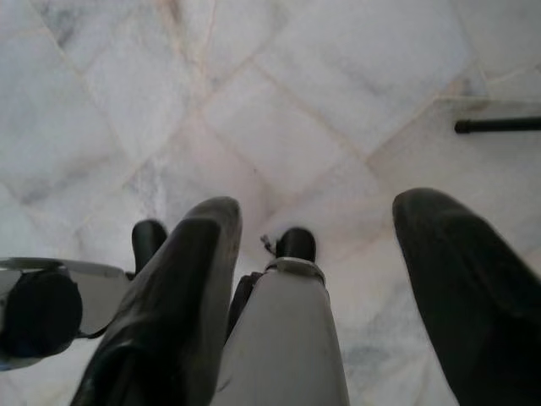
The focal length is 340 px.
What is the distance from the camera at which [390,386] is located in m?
0.655

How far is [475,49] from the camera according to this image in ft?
1.997

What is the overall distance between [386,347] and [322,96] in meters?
0.492

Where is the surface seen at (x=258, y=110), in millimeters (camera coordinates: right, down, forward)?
(-21, -164, 662)

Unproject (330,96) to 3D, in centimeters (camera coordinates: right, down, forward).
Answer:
(11.4, -18.6, 63.9)

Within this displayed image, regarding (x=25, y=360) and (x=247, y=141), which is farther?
(x=247, y=141)

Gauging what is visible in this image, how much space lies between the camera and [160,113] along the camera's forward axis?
69.4 centimetres

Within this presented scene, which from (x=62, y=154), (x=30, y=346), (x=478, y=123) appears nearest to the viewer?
(x=30, y=346)

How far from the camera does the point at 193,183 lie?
27.31 inches

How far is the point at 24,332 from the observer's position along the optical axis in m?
0.308

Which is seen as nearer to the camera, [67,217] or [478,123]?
[478,123]

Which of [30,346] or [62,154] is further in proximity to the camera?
[62,154]

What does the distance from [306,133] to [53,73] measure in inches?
22.06

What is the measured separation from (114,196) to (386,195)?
555mm

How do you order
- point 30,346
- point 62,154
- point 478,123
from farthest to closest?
point 62,154 → point 478,123 → point 30,346

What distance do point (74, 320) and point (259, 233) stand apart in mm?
374

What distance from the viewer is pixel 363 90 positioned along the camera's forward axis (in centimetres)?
63.0

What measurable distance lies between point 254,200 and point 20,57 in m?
0.605

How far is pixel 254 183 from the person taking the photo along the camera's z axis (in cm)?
67.2

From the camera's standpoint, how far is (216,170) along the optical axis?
0.683 metres

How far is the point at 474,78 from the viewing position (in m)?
0.609

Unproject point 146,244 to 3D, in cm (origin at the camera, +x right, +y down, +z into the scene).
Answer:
(-22.8, 9.0, 63.8)

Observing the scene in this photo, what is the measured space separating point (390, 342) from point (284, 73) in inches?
21.63
